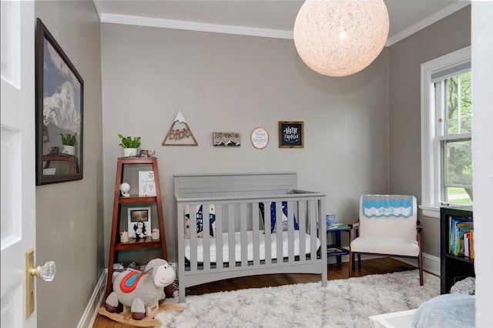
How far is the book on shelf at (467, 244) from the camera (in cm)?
258.6
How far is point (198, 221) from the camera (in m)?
3.223
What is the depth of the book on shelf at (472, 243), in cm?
253.1
